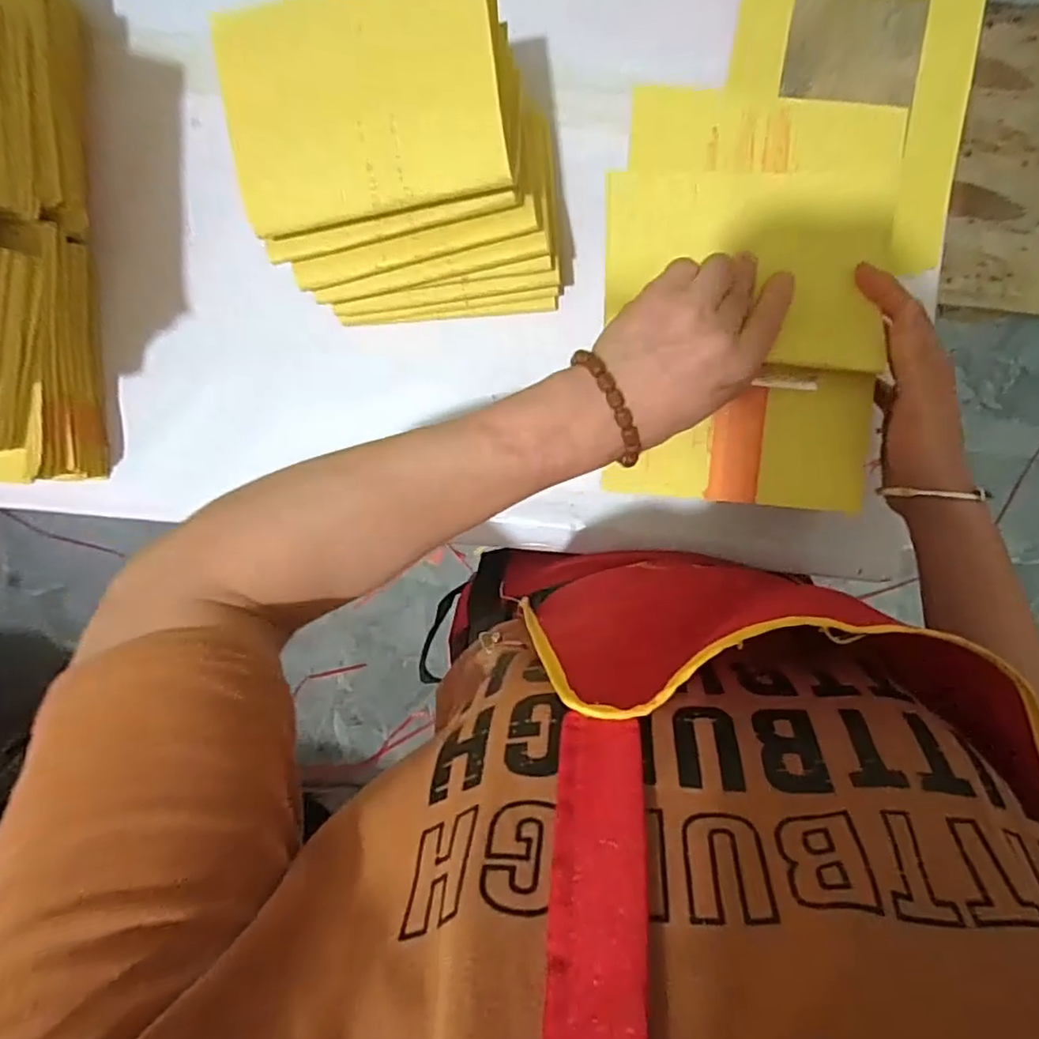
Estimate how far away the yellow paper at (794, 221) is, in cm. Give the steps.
Edges: (752, 96), (752, 503)
Physical span ~ 23.0 cm
Span in the image = 503 - 96 = 407 px
Focal length ~ 630 px
Distance from the camera = focal length * physical span / span in the image = 630 * 23.0 / 407 = 35.6 cm
